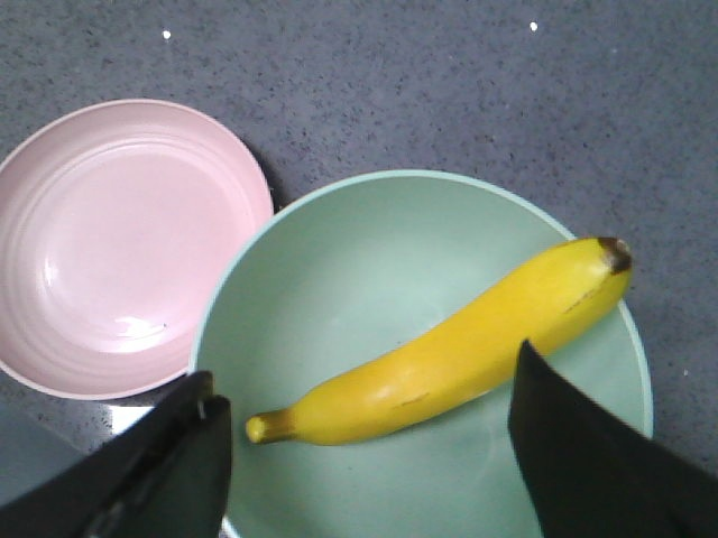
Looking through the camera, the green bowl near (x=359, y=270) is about 31.9 cm away.
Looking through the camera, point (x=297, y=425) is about 28.7 cm away.
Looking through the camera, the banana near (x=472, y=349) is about 26.1 cm away.
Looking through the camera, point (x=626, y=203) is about 36.3 cm away.
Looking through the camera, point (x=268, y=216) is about 34.4 cm away.
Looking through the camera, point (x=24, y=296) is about 35.6 cm away.
